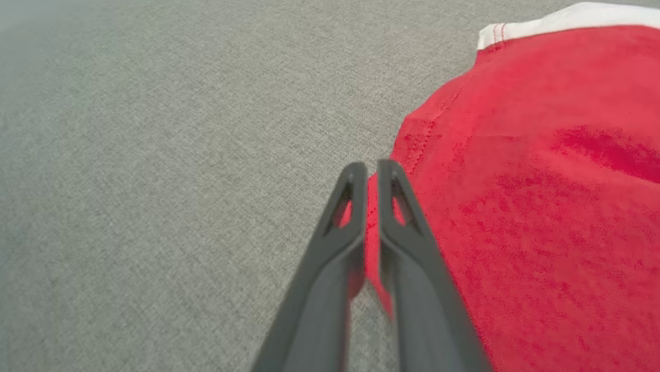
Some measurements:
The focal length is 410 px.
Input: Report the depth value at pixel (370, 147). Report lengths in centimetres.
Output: The distance between the lens and pixel (370, 147) is 19.9 cm.
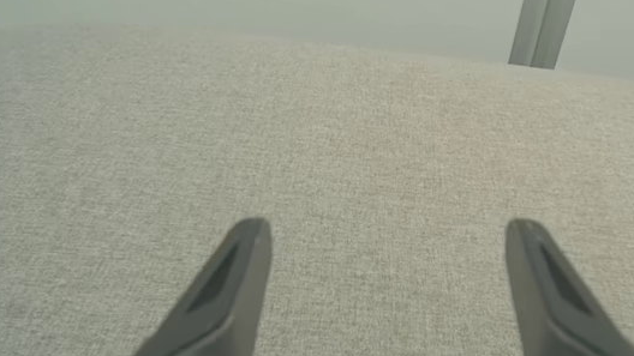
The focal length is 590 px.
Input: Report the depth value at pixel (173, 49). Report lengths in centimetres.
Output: The distance between the lens and pixel (173, 49) is 45.4 cm.
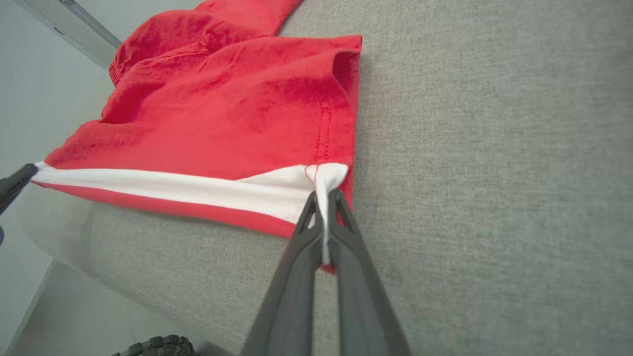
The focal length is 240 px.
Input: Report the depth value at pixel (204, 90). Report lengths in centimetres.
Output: The distance between the lens and pixel (204, 90) is 22.2 cm.
